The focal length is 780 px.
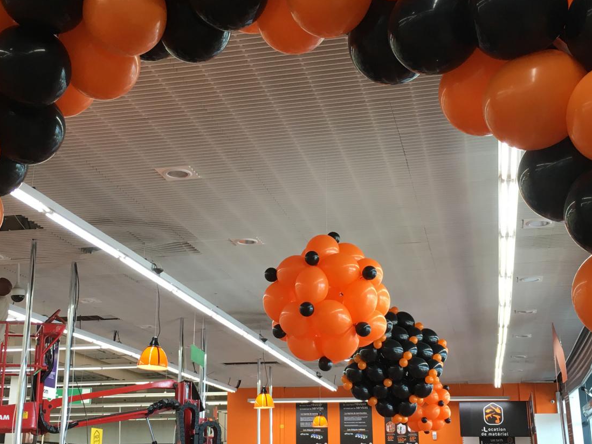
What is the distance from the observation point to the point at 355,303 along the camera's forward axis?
5999mm

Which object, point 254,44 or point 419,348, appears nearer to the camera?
point 254,44

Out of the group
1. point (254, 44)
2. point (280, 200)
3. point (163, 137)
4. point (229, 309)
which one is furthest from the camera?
point (229, 309)

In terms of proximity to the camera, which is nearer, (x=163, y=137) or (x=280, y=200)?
(x=163, y=137)

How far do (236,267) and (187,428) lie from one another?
3420 millimetres

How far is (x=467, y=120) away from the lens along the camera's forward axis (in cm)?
230

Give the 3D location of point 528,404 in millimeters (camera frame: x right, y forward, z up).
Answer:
(6267, 21384, -4911)

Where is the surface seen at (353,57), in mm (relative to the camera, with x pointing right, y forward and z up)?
(187, 2566, 537)

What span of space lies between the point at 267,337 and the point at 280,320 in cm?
952

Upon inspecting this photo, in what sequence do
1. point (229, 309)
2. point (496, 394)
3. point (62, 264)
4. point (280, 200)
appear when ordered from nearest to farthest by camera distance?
point (280, 200) < point (62, 264) < point (229, 309) < point (496, 394)

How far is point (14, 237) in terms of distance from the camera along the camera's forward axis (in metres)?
8.88

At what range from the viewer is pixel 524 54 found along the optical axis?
1.97 m

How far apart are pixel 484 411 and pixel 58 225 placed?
645 inches

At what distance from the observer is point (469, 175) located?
23.6 feet

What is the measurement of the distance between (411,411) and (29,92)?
286 inches

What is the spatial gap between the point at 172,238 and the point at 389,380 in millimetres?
2960

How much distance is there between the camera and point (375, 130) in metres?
6.30

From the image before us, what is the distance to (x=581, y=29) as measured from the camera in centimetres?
188

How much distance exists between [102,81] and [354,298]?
354 centimetres

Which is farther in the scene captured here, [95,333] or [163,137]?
[95,333]

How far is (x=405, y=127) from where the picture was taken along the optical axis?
20.4 ft

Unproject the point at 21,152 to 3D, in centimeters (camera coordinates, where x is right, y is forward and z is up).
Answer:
(-99, 281, 25)

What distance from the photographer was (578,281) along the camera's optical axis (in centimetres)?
198
